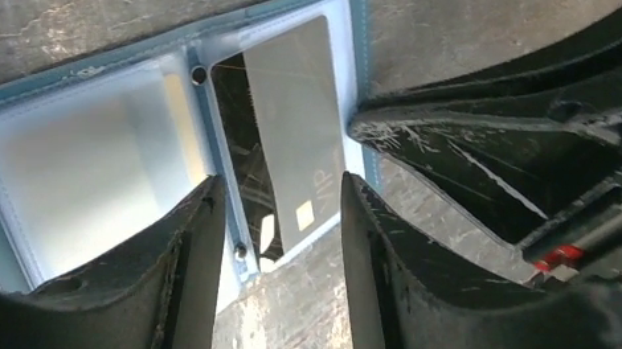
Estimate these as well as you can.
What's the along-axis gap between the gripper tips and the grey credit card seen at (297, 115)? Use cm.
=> Around 4.7 cm forward.
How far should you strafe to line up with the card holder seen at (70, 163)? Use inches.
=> Maybe 2.4 in left.
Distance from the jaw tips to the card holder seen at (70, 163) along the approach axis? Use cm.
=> The card holder seen at (70, 163): 0.8 cm.
